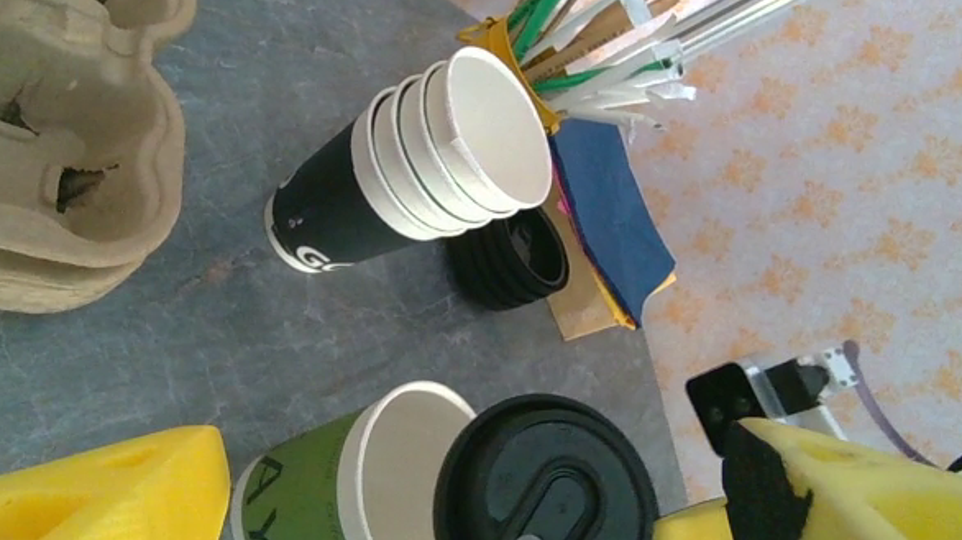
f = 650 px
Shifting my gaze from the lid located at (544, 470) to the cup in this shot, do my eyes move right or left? left
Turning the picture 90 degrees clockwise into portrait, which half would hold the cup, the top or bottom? top
